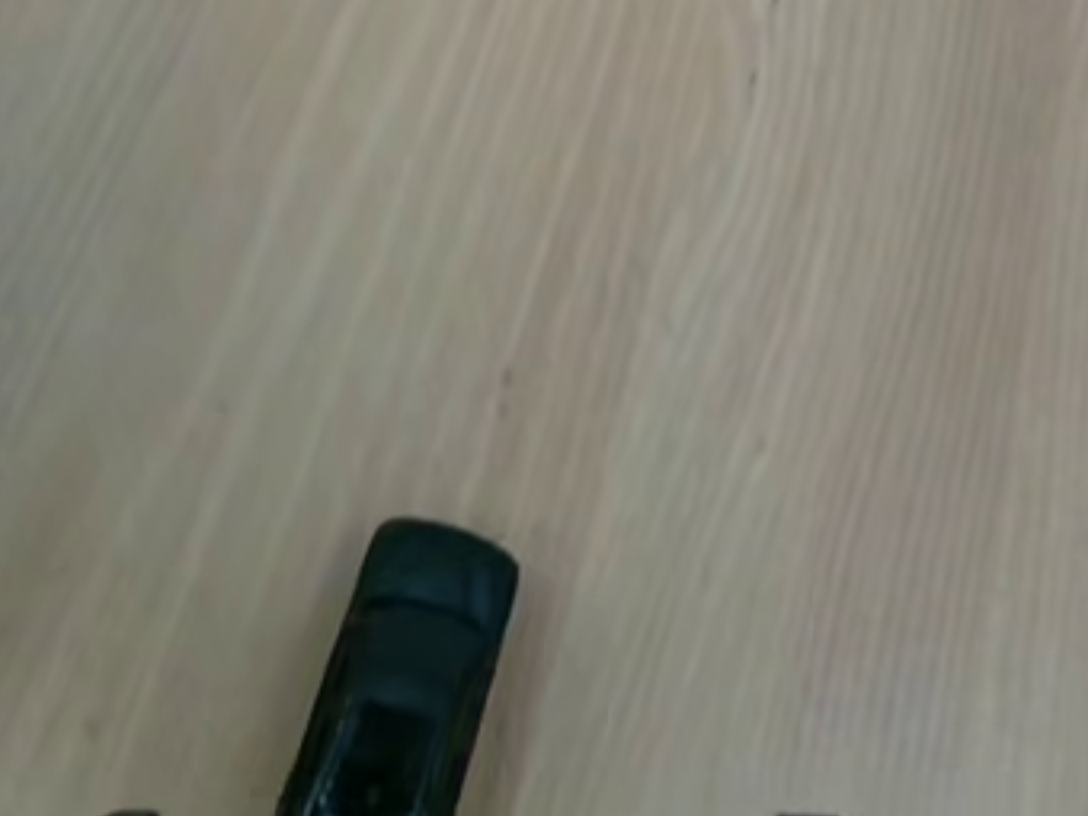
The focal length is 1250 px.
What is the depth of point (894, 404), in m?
0.26
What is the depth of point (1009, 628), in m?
0.25
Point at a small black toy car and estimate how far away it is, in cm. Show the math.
Pixel: (369, 801)
Opposite edges: (322, 694), (471, 744)
Size in pixels = √((471 - 322)² + (744 - 694)²) = 157 px
Real size ≈ 2.6 cm
Depth = focal length × real size / size in pixels = 1250 × 2.6 / 157 = 20.7 cm
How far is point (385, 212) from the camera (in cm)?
24.9
